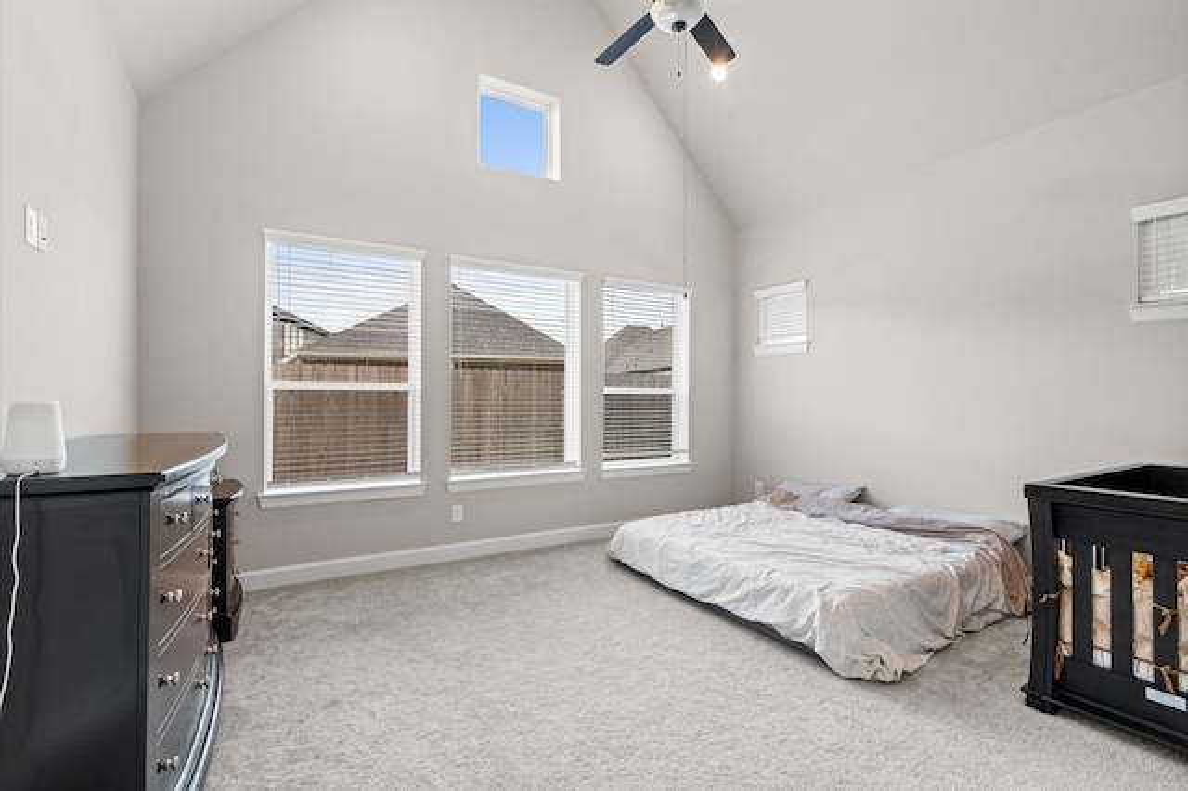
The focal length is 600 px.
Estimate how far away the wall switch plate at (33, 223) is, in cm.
187.3
